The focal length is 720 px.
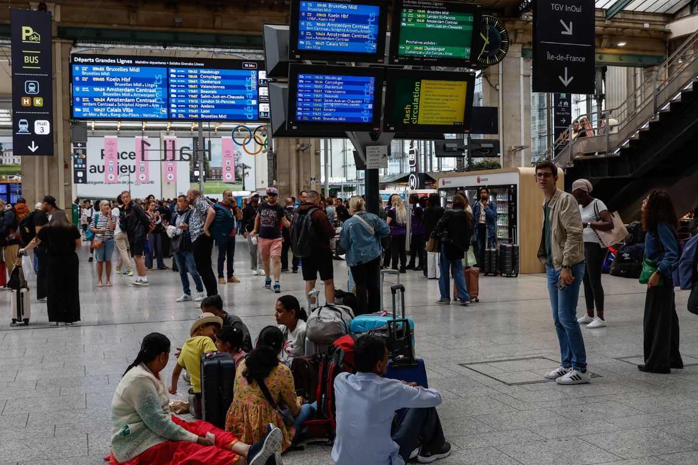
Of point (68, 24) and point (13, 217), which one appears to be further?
point (68, 24)

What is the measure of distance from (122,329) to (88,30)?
14038mm

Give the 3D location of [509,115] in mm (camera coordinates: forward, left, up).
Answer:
(24126, -5376, 3921)

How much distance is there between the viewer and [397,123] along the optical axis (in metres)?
7.76

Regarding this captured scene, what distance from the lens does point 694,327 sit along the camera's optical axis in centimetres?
869

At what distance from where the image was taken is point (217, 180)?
5502cm

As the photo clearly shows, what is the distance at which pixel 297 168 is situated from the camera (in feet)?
95.6

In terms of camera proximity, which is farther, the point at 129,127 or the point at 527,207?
the point at 129,127

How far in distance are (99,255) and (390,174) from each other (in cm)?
4061

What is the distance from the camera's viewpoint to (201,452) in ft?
13.5

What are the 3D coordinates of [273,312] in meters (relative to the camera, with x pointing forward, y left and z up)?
(10.40, 1.09, -1.15)

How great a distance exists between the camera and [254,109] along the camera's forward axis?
61.5ft

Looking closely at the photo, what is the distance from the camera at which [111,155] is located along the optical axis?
42939mm

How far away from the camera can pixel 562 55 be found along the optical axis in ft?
36.6

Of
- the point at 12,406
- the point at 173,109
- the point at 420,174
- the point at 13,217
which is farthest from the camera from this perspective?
the point at 420,174

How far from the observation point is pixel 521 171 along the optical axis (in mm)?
15444

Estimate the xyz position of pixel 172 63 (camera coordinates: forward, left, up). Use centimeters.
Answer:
(1806, 443, 423)

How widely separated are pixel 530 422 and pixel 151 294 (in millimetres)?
9199

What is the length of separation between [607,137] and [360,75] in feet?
35.4

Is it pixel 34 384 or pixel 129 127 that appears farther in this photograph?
pixel 129 127

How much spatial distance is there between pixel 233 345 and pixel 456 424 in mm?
1738

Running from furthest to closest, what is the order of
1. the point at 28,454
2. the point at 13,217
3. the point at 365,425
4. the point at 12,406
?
the point at 13,217
the point at 12,406
the point at 28,454
the point at 365,425

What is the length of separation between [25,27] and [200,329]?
13.9m
